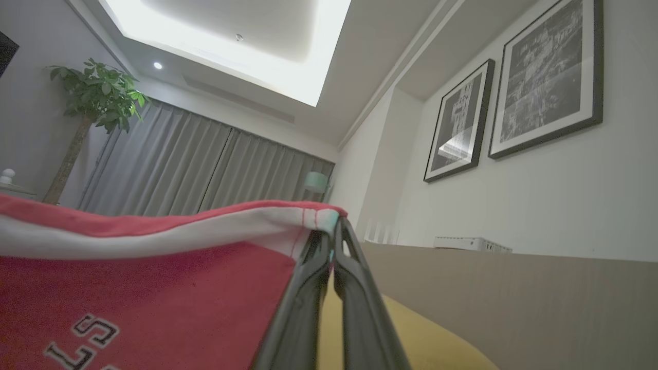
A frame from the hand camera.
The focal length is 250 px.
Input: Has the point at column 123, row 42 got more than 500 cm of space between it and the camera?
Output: no
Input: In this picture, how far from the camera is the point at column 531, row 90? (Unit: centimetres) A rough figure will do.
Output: 99 cm
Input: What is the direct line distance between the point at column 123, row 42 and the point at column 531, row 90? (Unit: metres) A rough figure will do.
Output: 4.12 m
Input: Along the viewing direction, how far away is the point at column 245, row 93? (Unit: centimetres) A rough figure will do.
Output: 332 cm
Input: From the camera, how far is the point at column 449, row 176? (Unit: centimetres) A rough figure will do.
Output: 140 cm
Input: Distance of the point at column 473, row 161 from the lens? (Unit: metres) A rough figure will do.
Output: 1.21 m
